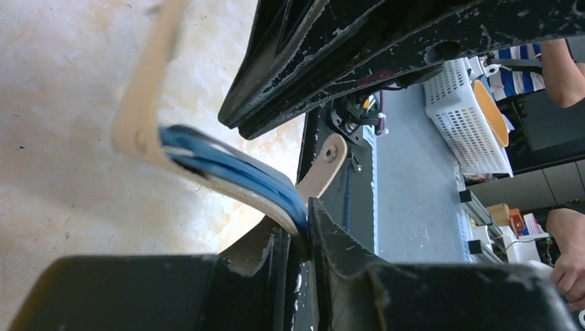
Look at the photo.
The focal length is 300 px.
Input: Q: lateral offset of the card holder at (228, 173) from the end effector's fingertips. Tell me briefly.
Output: Maybe 2.1 cm left.
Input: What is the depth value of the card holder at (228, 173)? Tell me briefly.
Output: That's 9.3 cm.
